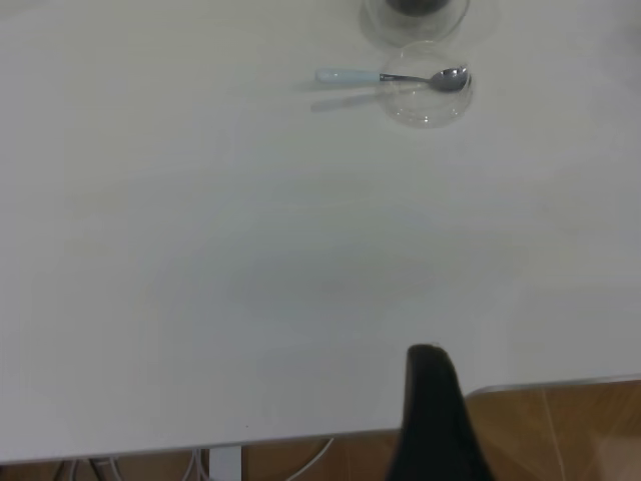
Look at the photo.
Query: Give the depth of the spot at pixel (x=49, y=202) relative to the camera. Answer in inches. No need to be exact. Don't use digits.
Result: Twenty-one inches
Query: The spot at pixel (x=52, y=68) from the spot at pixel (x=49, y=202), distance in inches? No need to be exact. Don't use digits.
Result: Six inches
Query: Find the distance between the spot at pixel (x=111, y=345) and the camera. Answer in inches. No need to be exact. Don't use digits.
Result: Nineteen inches
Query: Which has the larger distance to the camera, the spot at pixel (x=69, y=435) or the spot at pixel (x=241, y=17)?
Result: The spot at pixel (x=241, y=17)
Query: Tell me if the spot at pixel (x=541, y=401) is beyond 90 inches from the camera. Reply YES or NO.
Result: NO
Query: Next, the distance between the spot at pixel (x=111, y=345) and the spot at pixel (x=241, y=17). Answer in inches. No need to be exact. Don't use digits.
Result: Fourteen inches
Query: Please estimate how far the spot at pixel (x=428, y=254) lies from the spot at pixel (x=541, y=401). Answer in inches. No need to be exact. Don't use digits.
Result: Thirty-four inches
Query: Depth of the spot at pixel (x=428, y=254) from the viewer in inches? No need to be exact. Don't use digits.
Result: Twenty inches
